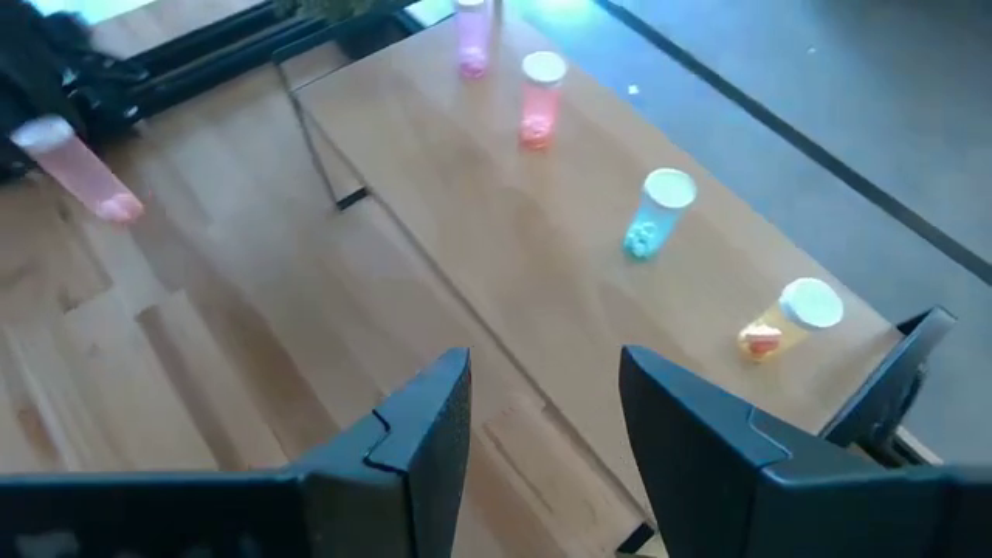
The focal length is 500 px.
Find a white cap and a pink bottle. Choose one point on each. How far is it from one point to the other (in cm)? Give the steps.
White cap: at (811, 304), depth ≈ 24.2 cm
Pink bottle: at (546, 67), depth ≈ 31.1 cm
Offset across the image ≈ 18.9 cm
Depth offset = 31.1 - 24.2 = 6.9 cm
Distance = √(offset across the image² + depth offset²) = √(18.9² + 6.9²) = 20.1 cm
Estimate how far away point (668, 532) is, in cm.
8.3
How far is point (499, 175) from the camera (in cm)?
34.9
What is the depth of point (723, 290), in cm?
31.6
